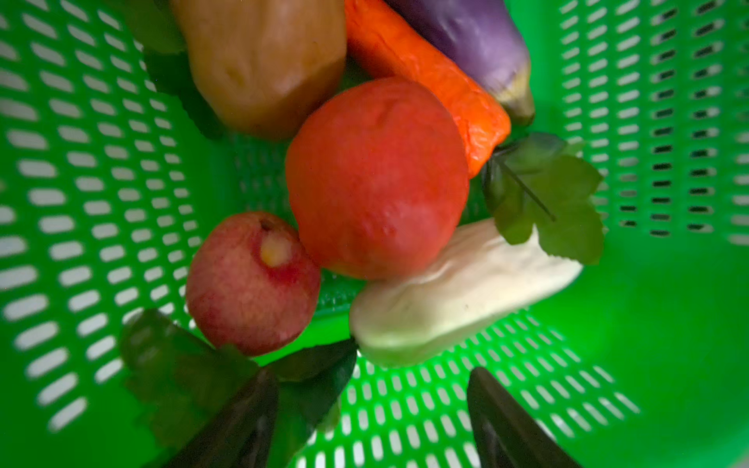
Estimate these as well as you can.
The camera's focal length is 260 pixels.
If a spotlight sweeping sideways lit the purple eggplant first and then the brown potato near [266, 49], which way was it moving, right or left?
left

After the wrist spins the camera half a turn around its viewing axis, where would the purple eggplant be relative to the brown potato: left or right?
left

